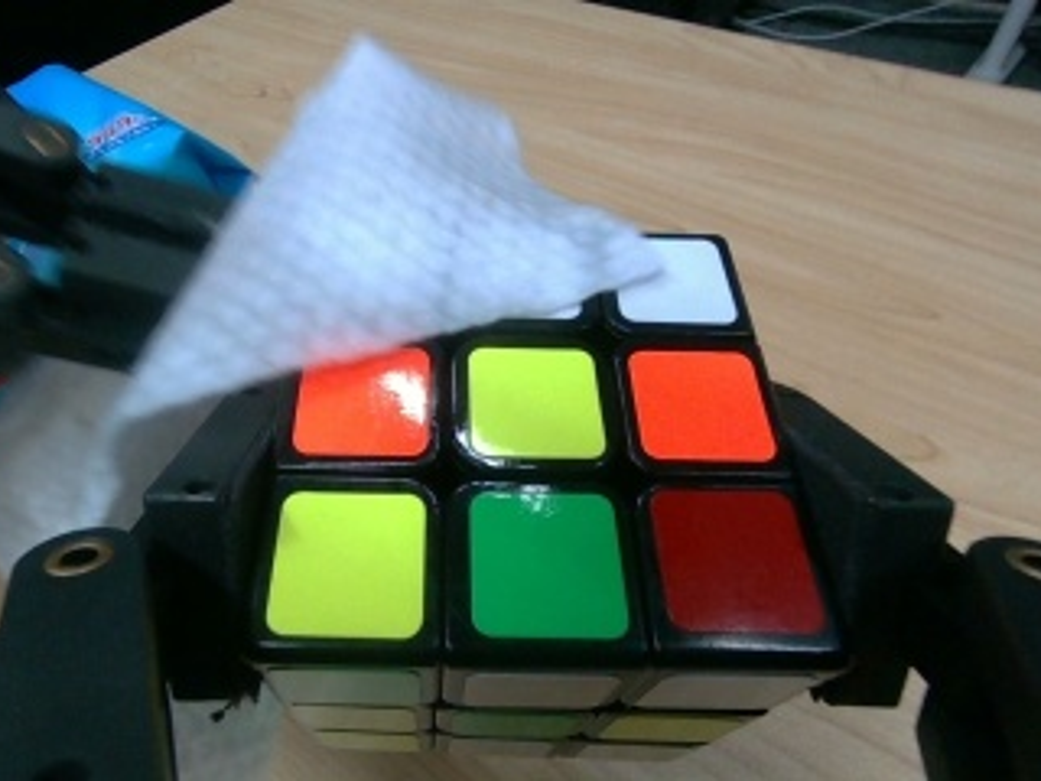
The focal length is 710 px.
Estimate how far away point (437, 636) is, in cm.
7.2
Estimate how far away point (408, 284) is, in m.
0.096
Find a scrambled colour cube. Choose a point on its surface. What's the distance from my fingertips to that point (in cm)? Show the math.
Where the fingertips would meet: pixel (493, 444), depth ≈ 11.2 cm
Scrambled colour cube: pixel (531, 502), depth ≈ 8.1 cm
Forward = object depth − fingertip depth = 8.1 − 11.2 = -3.1 cm
Right of the fingertips ≈ 0.2 cm
Down from the fingertips ≈ 0.4 cm
Total distance = √(forward² + right² + down²) = √((-3.1)² + 0.2² + 0.4²) = 3.1 cm
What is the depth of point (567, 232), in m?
0.104
